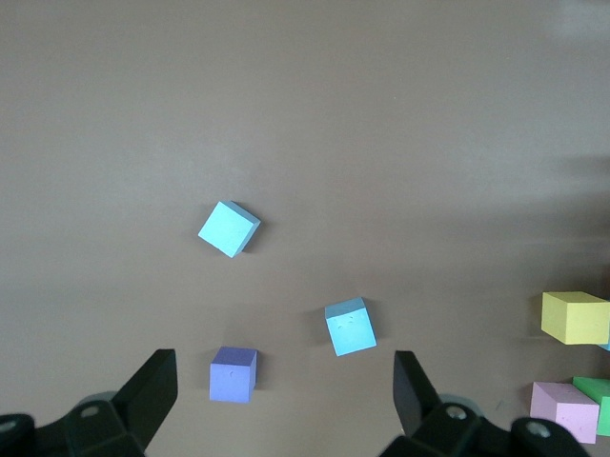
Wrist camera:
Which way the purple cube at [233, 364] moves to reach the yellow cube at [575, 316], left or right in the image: right.
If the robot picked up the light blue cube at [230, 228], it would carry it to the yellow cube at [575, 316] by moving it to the right in the frame.
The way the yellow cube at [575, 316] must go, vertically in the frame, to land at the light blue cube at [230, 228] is up.
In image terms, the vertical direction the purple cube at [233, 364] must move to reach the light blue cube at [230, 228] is up.
